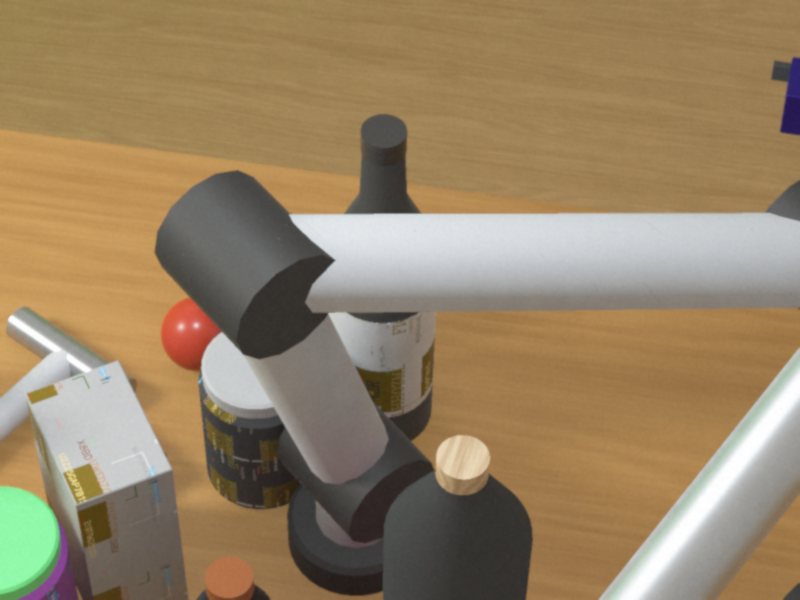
Prompt: please estimate depth for the hammer at (x=52, y=366)
Measure in cm. Roughly is fine. Just the number.
Response: 159

Prompt: Okay, how far behind the spot at pixel (x=322, y=467) does the spot at pixel (x=321, y=15) sit in cm? Roughly is fine. Just the number.
Response: 172

Prompt: Depth of the box at (x=109, y=487) from the viewer in cm? Roughly is fine. Just the number.
Response: 135

Prompt: What's the camera's distance to the spot at pixel (x=56, y=470) in cm? Roughly is fine. Just the number.
Response: 137

Prompt: Which is nearer to us in this shot, the spot at pixel (x=326, y=481) or the spot at pixel (x=751, y=197)?
Response: spot at pixel (x=326, y=481)

